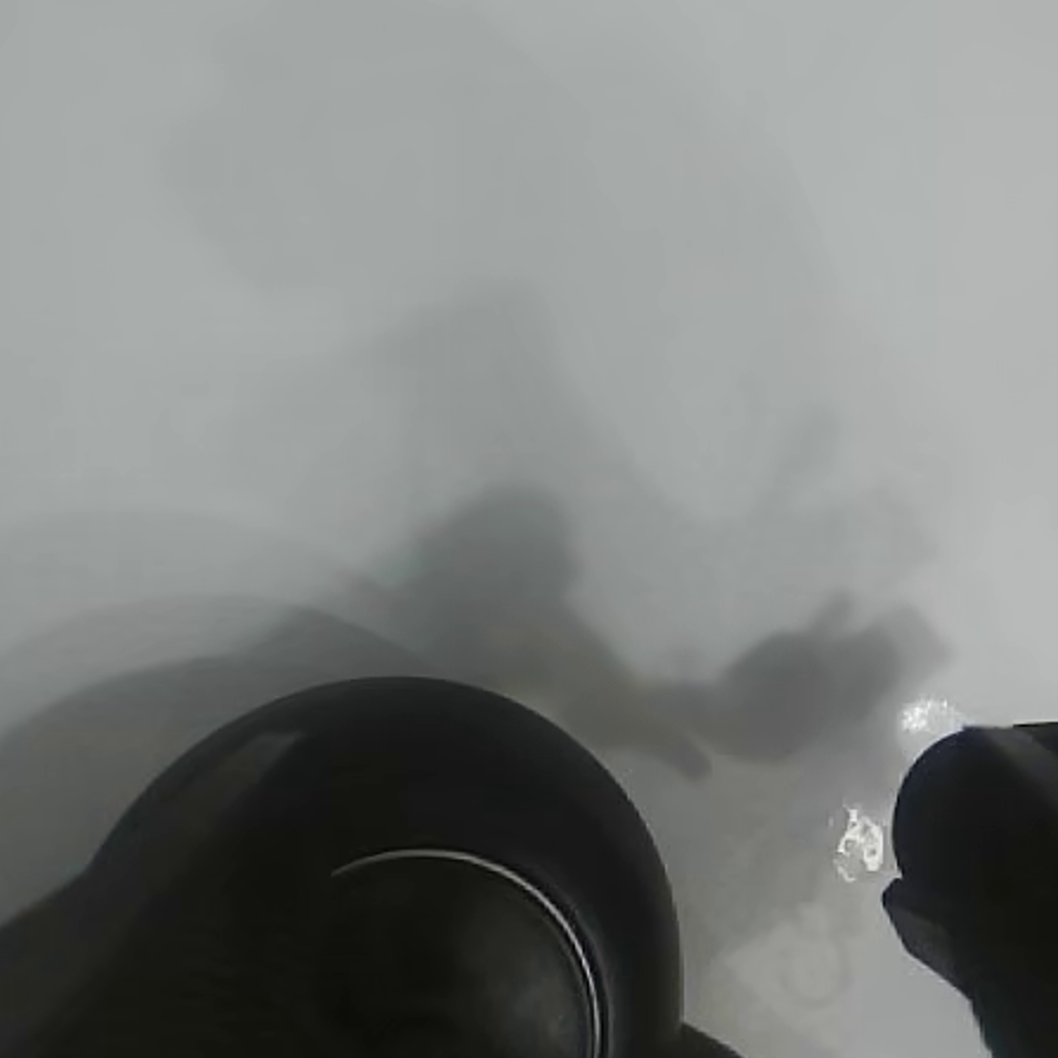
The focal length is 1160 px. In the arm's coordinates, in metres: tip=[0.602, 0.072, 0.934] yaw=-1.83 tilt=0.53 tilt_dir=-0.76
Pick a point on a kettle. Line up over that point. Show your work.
Kettle: at (410, 929)
Going straight down, the gripper lands at: (427, 705)
Error right in the picture ~ -0.005 m
Error up in the picture ~ -0.043 m
Picture right, in the arm's axes = (cos(yaw), sin(yaw)) = (cos(-1.83), sin(-1.83)) = (-0.256, -0.967)
Picture up, in the arm's axes = (-sin(yaw), cos(yaw)) = (0.967, -0.256)
Move = error right * picture right + error up * picture up = -0.005 * (-0.256, -0.967) + (-0.043) * (0.967, -0.256) = (-0.040, 0.016) m
Goal = tip + move = (0.602, 0.072) + (-0.040, 0.016) = (0.562, 0.088) m
Length of the move = sqrt((-0.040)**2 + 0.016**2) = 0.043 m
Lined up before the move (within 0.02 m)? 0.043 >= 0.02, so no
